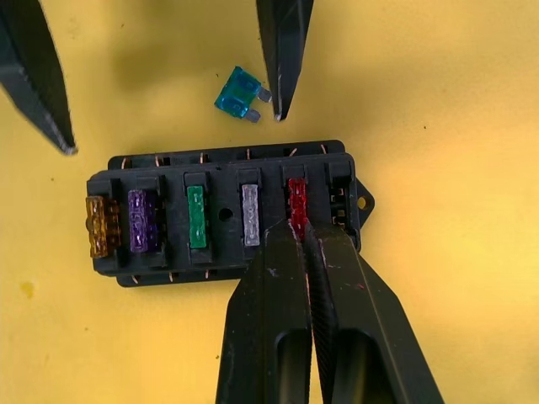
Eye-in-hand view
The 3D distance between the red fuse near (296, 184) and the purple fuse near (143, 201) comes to five centimetres.
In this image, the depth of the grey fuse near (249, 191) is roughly eleven centimetres.
